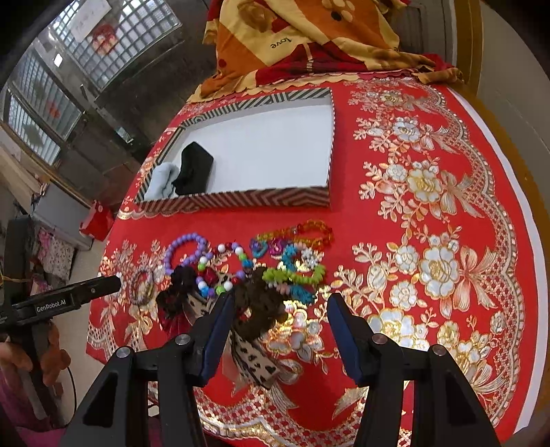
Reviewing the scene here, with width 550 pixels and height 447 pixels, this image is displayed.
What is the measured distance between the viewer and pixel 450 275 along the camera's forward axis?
0.515 feet

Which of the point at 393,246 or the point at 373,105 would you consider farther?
the point at 373,105

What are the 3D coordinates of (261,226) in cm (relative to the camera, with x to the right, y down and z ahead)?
(-1.8, -2.0, 24.6)

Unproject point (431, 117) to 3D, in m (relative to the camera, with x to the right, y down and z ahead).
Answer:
(0.263, -0.216, 0.241)

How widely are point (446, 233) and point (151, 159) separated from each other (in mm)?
573

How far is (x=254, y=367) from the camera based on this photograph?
0.153m

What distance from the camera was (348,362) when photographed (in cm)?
7.3

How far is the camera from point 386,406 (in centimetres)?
4.2

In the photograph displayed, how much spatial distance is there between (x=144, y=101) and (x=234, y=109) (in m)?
0.833

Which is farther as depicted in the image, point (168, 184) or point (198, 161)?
point (168, 184)

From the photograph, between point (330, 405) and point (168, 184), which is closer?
point (330, 405)

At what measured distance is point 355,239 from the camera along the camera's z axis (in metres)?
0.206

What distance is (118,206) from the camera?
1.787 m

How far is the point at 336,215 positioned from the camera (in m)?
0.224

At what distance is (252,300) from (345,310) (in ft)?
0.362

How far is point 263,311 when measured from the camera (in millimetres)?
183

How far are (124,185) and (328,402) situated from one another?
73.37 inches

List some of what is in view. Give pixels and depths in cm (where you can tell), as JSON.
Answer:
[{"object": "shallow striped tray", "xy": [241, 201], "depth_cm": 24.9}, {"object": "grey ring bracelet", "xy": [143, 285]}, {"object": "purple bead bracelet", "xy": [186, 249]}, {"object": "pale blue scrunchie", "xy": [162, 181], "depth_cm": 30.6}]
